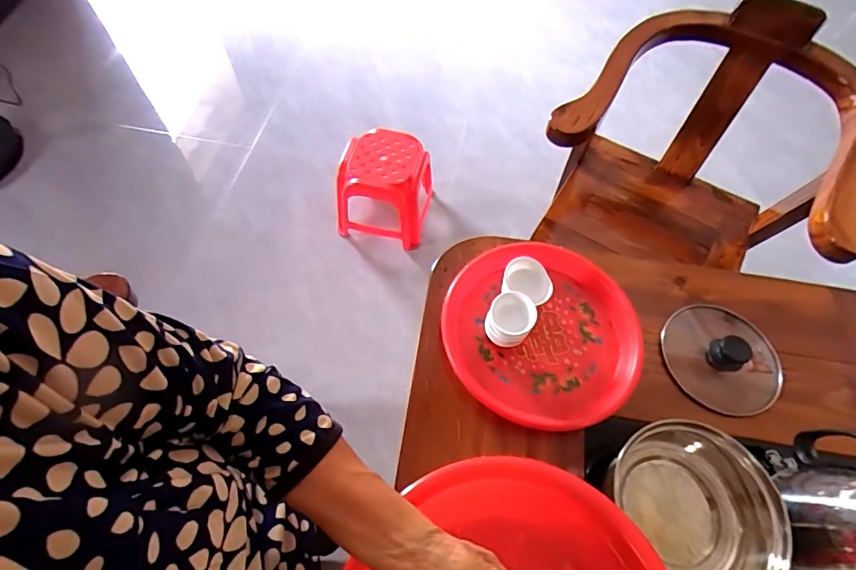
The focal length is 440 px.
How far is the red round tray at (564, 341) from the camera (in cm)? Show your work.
Edges: (441, 337), (643, 337)
Actual size ≈ 27.1 cm
Apparent size = 643 − 441 = 202 px
Depth = focal length × actual size ÷ apparent size = 440 × 27.1 ÷ 202 = 59.0 cm
